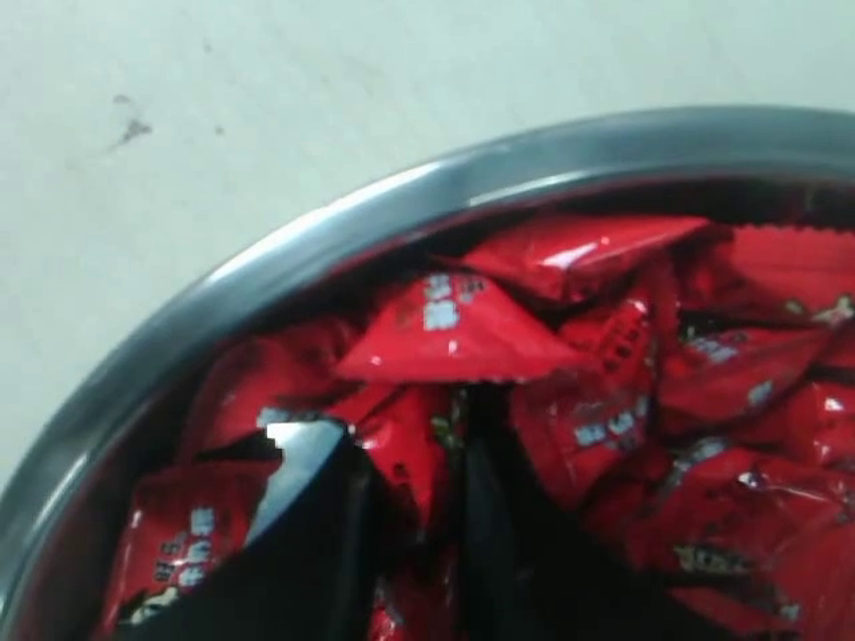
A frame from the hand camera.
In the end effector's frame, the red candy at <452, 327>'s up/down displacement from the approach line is 3.8 centimeters up.
